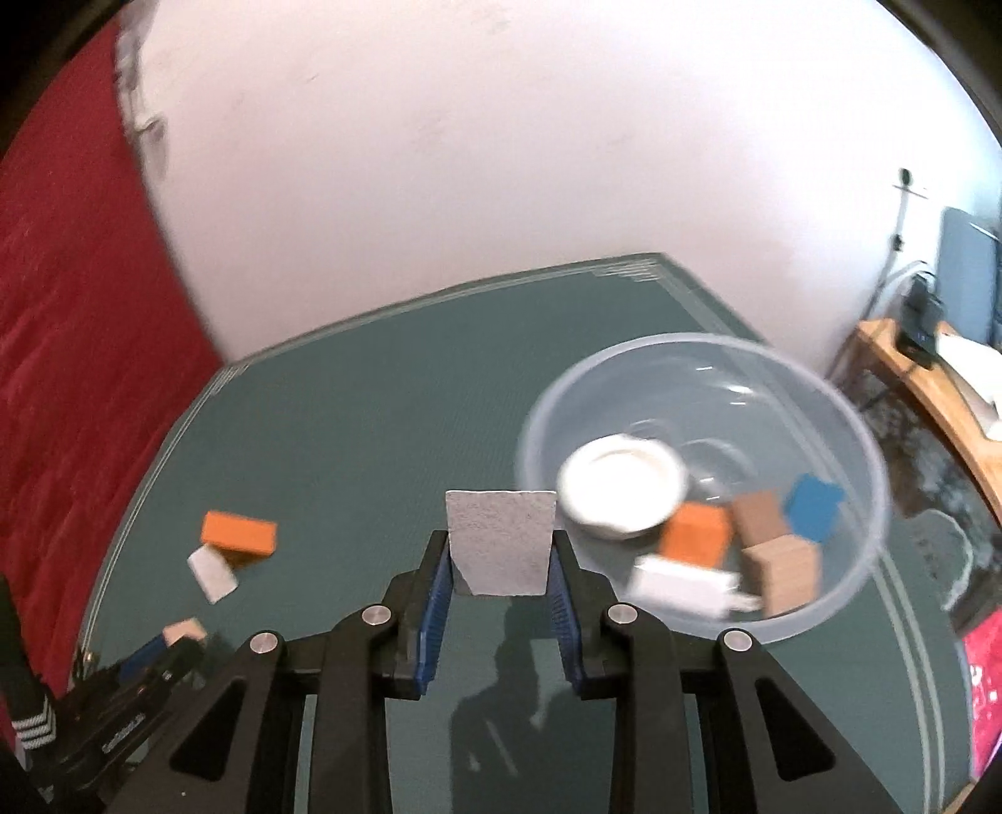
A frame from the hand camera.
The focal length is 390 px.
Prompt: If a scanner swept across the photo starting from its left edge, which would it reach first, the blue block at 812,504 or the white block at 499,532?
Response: The white block

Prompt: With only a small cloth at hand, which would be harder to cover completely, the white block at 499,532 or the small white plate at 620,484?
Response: The small white plate

